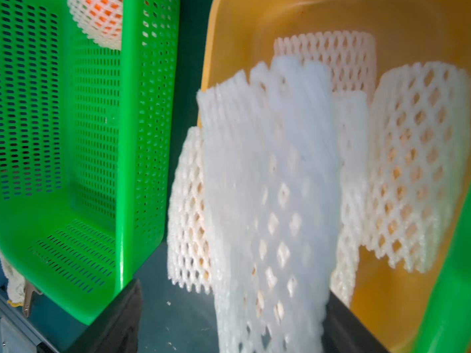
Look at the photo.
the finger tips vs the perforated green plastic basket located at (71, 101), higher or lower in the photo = lower
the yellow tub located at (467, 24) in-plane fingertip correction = right: 14.4 cm, up: 10.0 cm
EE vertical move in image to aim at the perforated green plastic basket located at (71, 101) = up
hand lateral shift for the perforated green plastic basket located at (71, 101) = left: 22.2 cm
